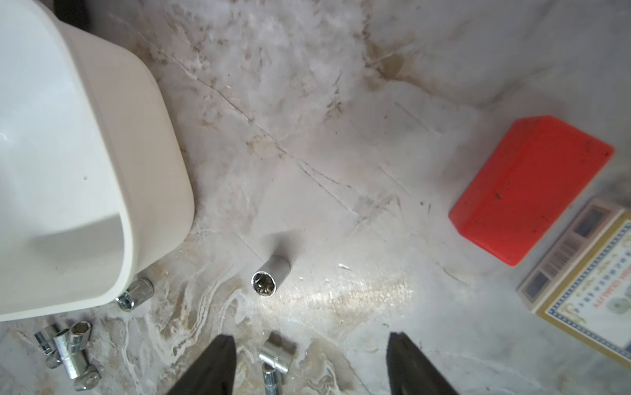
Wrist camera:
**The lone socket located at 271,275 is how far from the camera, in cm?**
16.7 cm

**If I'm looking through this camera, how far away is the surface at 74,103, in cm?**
21.0 cm

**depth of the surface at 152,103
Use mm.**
169 mm

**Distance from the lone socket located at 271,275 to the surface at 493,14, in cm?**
17.7 cm

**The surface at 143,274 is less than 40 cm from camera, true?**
Yep

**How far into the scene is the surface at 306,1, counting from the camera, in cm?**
15.0 cm

